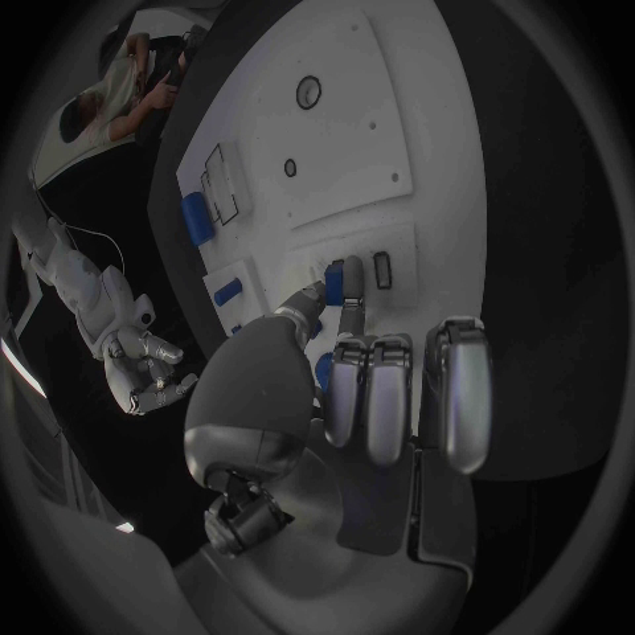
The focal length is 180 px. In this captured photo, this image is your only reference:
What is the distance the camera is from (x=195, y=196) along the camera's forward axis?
0.633 ft

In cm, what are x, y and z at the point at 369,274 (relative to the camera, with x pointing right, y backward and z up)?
(3.8, -13.7, 2.8)

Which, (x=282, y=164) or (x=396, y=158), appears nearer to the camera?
(x=396, y=158)

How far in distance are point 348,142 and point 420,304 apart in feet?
0.365

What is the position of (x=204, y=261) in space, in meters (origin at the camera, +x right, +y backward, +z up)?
(-0.210, -0.282, 0.084)

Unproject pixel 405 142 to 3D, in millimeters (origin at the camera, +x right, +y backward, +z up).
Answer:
(53, -85, 88)

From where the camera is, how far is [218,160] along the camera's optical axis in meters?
0.154

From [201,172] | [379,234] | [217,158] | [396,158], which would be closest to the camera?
[396,158]

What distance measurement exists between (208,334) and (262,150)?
44.0cm

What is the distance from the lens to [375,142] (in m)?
0.091

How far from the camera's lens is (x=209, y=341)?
48.0 centimetres

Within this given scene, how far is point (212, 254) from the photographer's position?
0.847 feet

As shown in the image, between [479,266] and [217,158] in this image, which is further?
[217,158]

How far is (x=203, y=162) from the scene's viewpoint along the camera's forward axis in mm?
182

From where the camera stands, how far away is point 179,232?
0.312 metres

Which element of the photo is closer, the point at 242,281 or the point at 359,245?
the point at 359,245

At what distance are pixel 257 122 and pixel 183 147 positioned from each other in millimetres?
214

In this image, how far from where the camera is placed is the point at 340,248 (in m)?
0.139

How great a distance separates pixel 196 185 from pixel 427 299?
321 mm

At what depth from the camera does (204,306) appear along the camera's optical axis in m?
0.385

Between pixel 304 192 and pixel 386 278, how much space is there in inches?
3.34

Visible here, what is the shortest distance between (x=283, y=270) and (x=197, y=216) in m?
0.148

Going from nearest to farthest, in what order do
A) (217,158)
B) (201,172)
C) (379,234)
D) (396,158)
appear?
1. (396,158)
2. (379,234)
3. (217,158)
4. (201,172)
